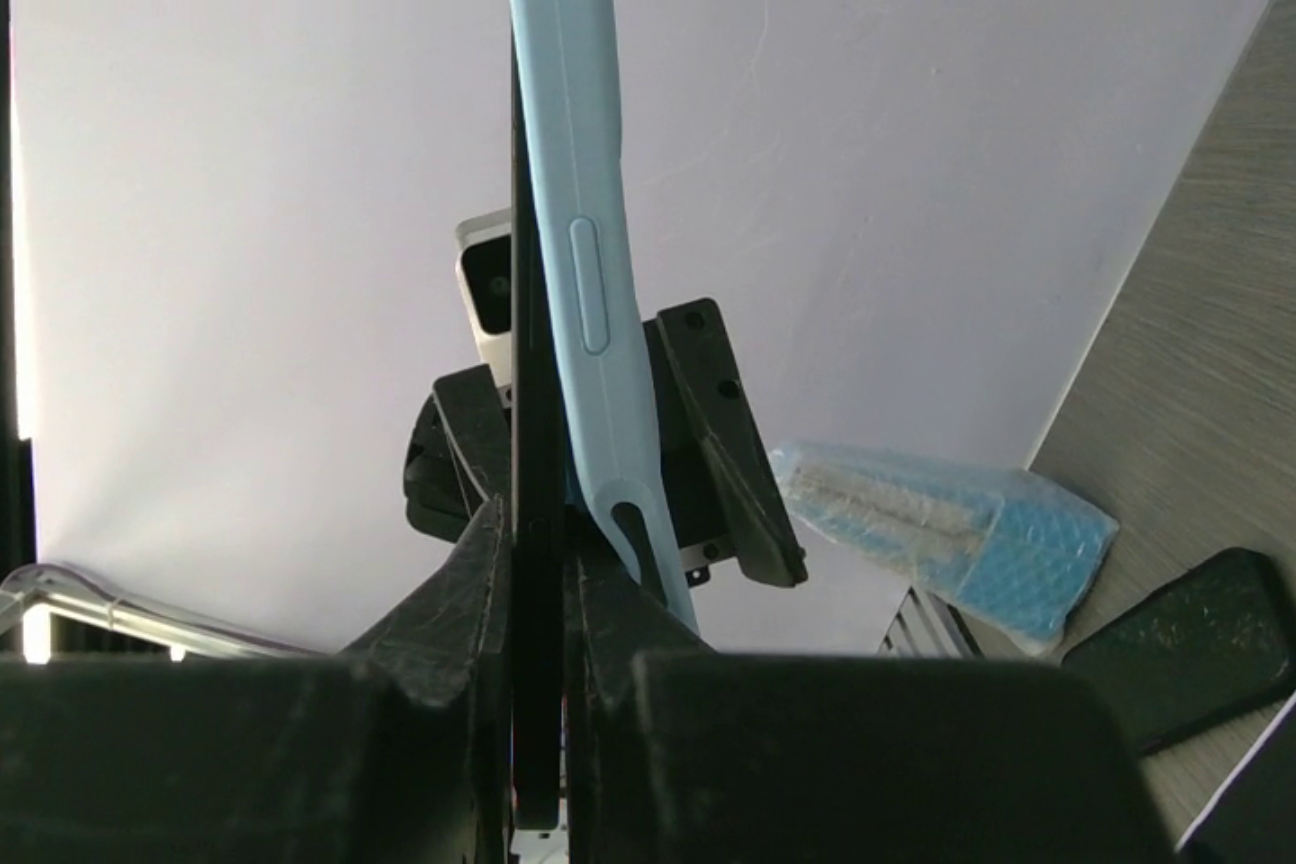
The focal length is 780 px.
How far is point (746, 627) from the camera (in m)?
0.80
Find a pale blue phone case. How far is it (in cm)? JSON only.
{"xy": [571, 116], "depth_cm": 10.4}
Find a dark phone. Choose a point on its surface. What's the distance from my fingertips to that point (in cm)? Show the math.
Where the fingertips would meet: pixel (541, 522), depth ≈ 14.9 cm
Dark phone: pixel (1196, 657), depth ≈ 39.8 cm
Forward = object depth − fingertip depth = 39.8 − 14.9 = 24.9 cm
Right of the fingertips ≈ 33.3 cm
Down from the fingertips ≈ 9.9 cm
Distance = √(forward² + right² + down²) = √(24.9² + 33.3² + 9.9²) = 42.7 cm
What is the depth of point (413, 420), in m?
0.76
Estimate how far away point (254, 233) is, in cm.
71.2
